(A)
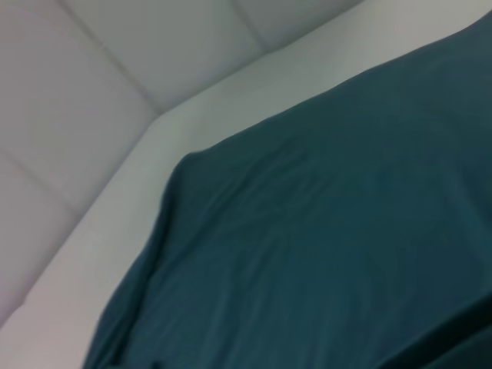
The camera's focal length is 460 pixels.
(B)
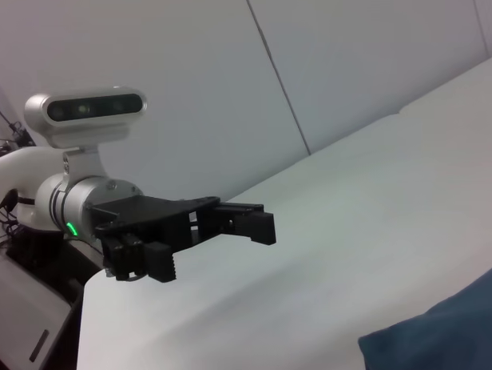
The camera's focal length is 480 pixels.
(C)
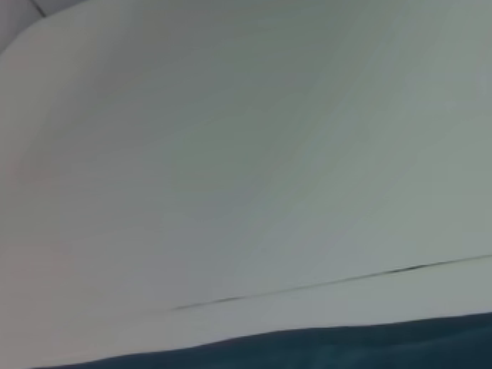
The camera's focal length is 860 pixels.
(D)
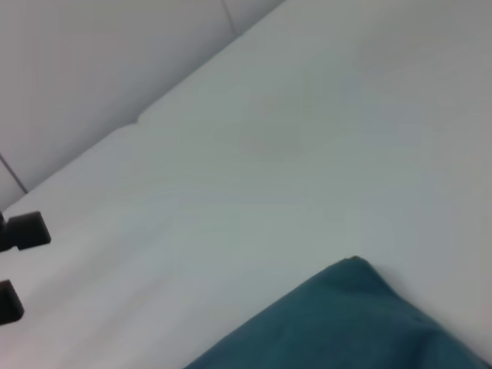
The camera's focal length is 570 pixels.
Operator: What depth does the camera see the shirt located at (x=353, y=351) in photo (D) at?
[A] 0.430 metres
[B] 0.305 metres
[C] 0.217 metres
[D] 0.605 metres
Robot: [B]
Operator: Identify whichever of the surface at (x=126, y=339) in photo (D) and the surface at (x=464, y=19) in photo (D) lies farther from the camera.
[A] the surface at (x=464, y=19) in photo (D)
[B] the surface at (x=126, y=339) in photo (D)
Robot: [A]
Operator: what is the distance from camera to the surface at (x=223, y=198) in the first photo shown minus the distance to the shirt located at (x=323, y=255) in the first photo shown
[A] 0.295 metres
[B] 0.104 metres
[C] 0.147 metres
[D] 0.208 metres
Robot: [D]
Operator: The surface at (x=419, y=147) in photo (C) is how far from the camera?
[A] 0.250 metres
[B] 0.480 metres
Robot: [B]
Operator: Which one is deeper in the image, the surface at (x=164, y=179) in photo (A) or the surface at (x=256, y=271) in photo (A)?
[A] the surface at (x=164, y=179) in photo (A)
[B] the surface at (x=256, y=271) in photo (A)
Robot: [A]
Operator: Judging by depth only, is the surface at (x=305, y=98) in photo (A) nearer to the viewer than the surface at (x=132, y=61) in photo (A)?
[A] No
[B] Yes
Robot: [B]
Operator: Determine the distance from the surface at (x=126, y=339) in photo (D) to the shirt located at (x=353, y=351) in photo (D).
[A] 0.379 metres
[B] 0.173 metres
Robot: [B]
